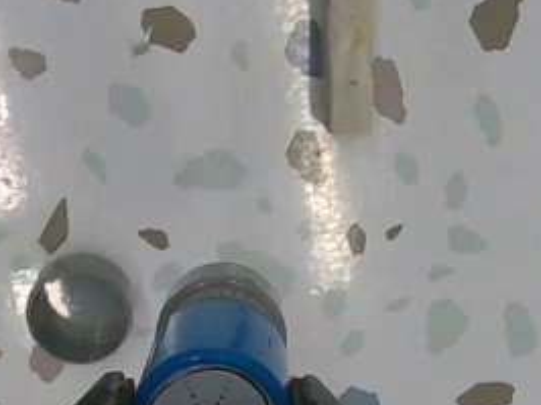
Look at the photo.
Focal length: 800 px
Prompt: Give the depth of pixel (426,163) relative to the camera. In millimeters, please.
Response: 259

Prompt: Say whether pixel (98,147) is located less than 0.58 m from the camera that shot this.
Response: yes

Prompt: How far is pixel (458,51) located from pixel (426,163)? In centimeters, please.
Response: 3.5

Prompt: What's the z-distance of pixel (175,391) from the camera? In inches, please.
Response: 4.7

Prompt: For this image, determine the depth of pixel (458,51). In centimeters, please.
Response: 25.1

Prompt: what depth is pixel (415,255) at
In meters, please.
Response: 0.266

